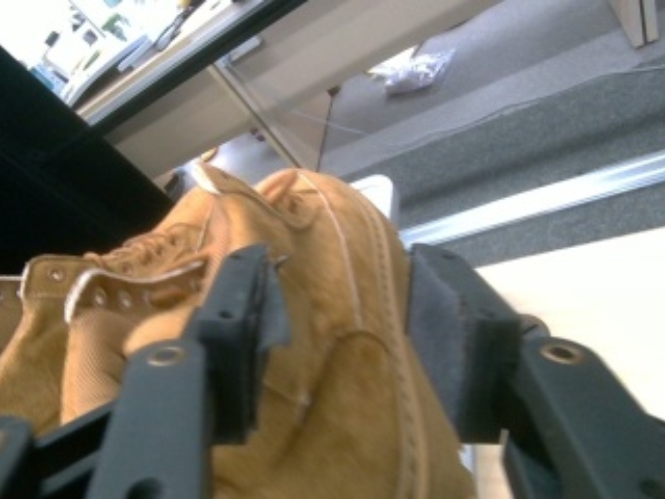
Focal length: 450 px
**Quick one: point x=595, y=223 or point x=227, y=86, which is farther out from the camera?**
point x=227, y=86

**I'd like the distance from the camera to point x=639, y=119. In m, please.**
1.23

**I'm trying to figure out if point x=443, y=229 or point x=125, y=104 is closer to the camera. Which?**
point x=125, y=104

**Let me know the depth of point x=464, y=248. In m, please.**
1.29

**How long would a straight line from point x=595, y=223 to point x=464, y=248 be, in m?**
0.31

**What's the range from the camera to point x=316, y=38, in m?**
1.45

